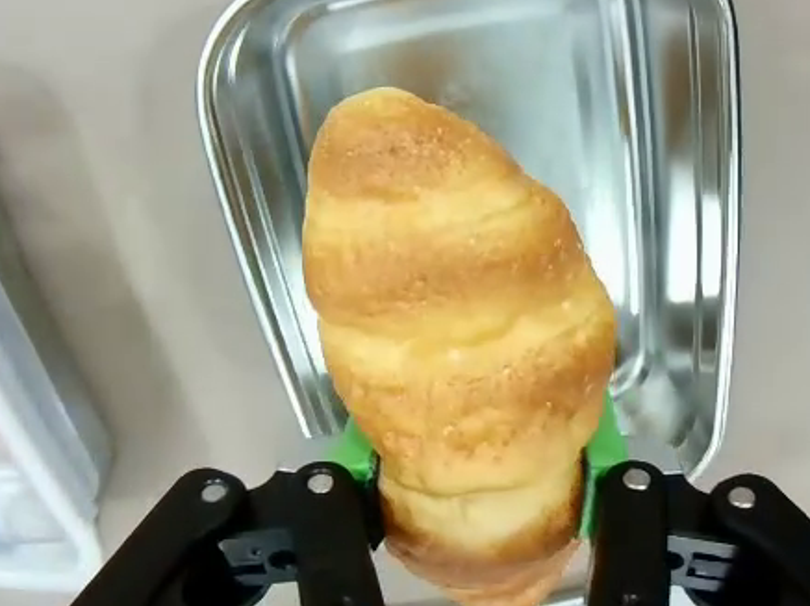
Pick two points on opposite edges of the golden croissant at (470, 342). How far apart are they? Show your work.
Actual size ≈ 4.8 cm
Edge pixels: (336, 390), (607, 295)
Size in pixels = √((607 - 336)² + (390 - 295)²) = 287 px
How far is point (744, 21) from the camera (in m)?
0.207
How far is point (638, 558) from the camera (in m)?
0.082
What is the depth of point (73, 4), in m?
0.178
